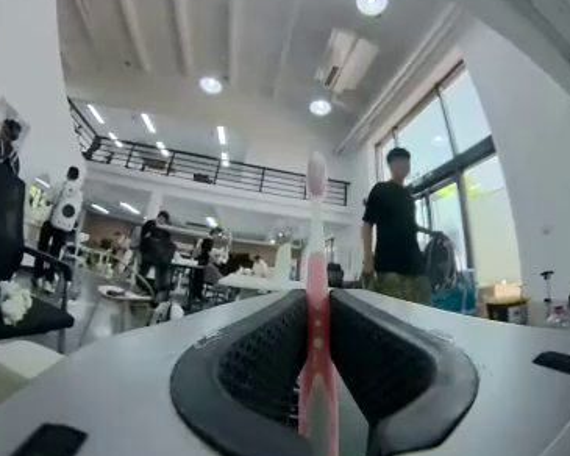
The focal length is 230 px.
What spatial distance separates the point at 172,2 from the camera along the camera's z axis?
3520mm

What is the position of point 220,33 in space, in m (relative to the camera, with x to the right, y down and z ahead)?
(-1.680, -4.508, 4.373)

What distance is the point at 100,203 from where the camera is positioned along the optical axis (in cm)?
634.4

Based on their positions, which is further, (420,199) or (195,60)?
(195,60)

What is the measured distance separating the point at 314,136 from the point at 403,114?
2663 millimetres

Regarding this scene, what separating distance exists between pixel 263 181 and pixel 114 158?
13.443 feet

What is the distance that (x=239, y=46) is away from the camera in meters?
4.61

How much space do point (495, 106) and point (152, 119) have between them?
7412 millimetres

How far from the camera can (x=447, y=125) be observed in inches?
126.58

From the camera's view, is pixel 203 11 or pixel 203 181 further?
pixel 203 181

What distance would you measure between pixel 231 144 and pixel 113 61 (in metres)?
4.40

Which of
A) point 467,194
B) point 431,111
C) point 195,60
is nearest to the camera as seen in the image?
point 467,194

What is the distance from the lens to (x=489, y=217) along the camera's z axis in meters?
2.56

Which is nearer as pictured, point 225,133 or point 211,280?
point 211,280

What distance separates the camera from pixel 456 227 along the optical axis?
3.14 meters

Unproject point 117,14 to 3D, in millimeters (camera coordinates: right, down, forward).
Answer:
(-4205, -4688, 3584)

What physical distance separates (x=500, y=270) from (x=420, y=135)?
117.33 inches

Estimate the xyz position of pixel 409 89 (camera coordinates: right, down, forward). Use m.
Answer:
(2.483, -2.683, 3.745)

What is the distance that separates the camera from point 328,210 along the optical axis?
6.18 metres

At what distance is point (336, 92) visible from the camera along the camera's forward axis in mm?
4807

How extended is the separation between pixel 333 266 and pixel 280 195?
213.1 cm

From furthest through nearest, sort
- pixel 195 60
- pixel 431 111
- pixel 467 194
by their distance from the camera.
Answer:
pixel 195 60
pixel 431 111
pixel 467 194

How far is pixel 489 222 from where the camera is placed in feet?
8.41
